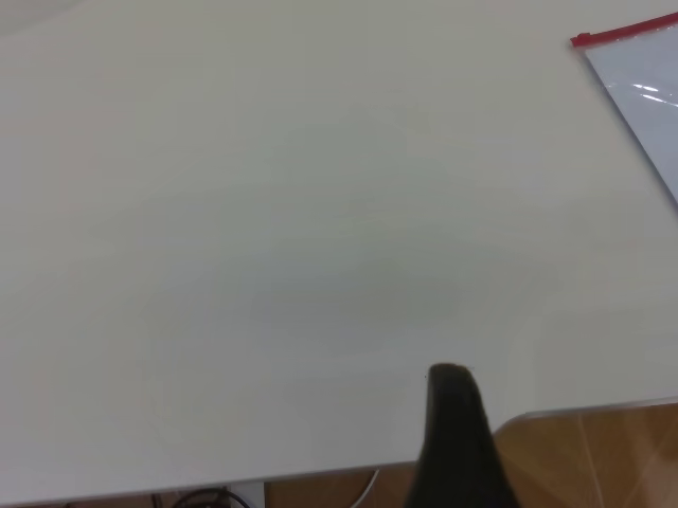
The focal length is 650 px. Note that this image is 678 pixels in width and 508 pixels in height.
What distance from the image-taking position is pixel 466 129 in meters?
0.55

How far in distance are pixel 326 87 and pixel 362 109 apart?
40mm

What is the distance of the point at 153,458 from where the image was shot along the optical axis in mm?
437

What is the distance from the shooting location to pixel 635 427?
128.9 centimetres

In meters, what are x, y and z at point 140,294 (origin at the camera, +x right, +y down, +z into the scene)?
(-0.154, 0.025, 0.489)

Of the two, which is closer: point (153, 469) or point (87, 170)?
point (153, 469)

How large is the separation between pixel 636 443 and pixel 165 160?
1.11 m

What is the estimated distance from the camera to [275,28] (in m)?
0.60

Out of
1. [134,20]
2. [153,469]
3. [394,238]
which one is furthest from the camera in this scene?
[134,20]

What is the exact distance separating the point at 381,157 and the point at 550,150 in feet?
0.46

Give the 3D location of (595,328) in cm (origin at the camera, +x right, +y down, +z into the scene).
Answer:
(18.1, 4.9, 47.3)

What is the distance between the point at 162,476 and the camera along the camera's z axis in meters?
0.43

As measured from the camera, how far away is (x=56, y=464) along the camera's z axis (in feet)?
1.43

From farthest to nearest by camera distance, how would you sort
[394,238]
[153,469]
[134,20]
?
[134,20]
[394,238]
[153,469]

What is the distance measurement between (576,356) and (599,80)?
25.6 cm

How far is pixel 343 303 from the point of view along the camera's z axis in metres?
0.48

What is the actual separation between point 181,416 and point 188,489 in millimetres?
48

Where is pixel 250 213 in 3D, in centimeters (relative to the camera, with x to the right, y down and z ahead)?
(-7.6, -3.9, 51.9)

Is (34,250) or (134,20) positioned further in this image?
(134,20)

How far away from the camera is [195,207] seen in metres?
0.52

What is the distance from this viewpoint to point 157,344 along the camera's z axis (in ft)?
1.55

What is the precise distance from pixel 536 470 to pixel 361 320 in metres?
0.93

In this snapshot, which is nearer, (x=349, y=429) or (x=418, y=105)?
(x=349, y=429)
